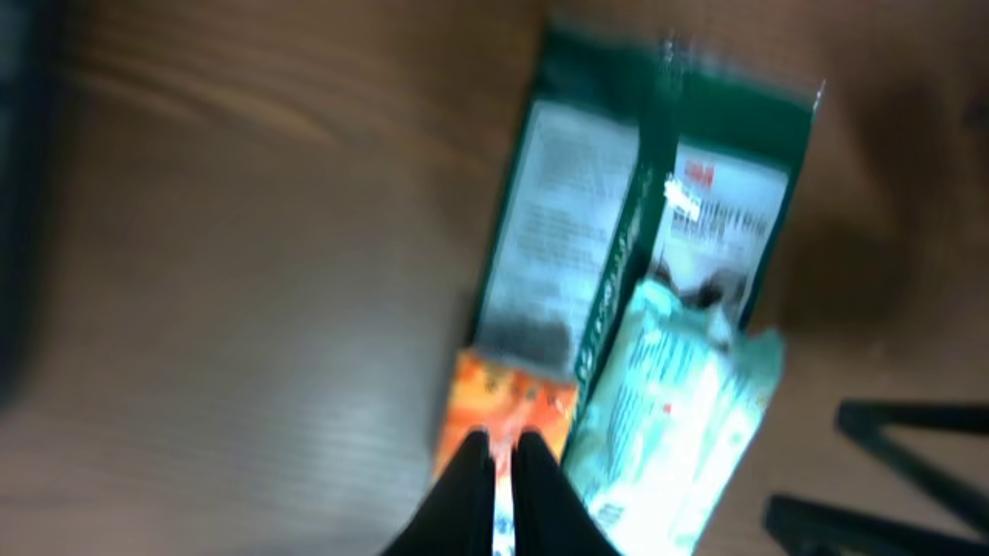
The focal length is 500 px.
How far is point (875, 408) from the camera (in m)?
0.204
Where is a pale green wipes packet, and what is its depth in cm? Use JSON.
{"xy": [668, 427], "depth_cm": 21.5}
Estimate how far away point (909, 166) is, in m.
0.257
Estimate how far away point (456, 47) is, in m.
0.231
